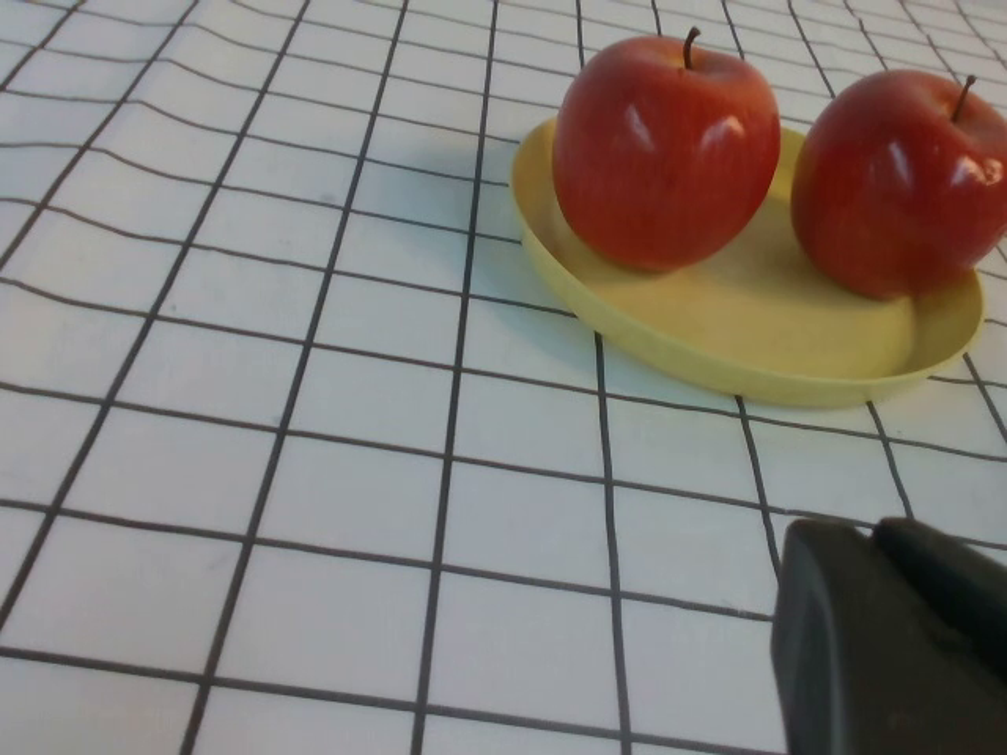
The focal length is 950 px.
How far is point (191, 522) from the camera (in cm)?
24.6
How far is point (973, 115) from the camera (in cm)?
34.6
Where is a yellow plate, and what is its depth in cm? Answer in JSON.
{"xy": [749, 323], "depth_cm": 35.2}
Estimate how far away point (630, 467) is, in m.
0.29
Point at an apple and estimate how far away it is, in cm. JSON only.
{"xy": [666, 148], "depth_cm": 30.9}
